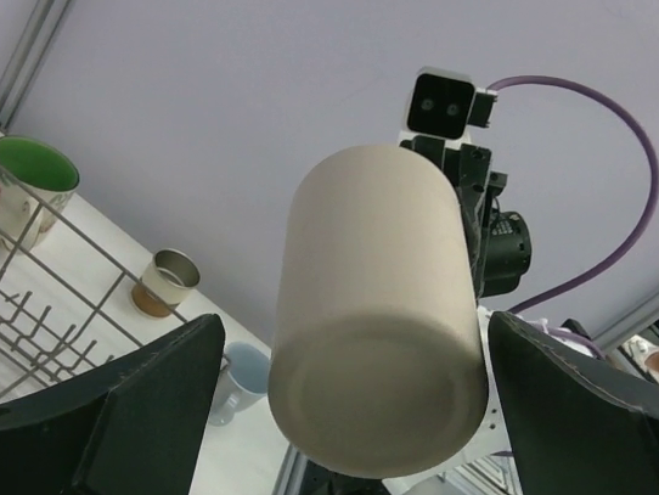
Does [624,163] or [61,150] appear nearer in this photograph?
[624,163]

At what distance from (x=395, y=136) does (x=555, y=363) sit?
0.68 m

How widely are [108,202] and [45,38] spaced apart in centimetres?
27.0

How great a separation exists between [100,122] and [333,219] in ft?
2.62

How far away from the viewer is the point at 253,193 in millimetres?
815

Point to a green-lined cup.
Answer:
(16, 190)

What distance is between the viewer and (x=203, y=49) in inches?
29.27

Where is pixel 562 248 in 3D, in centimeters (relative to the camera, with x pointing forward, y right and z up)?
(76.7, 38.5, -0.2)

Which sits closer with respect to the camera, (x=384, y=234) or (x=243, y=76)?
(x=384, y=234)

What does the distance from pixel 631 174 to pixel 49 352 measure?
0.84m

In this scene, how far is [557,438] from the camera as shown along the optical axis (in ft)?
0.30

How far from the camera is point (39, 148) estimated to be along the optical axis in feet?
2.15

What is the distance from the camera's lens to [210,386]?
139 mm

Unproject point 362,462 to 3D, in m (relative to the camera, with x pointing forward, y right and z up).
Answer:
(0.134, 0.010, -0.062)

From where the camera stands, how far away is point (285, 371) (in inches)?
4.85

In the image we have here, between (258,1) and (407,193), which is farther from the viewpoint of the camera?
(258,1)

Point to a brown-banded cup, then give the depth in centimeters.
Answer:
(164, 281), 67.8 centimeters

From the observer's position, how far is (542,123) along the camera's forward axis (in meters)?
0.70

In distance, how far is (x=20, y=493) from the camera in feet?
0.20
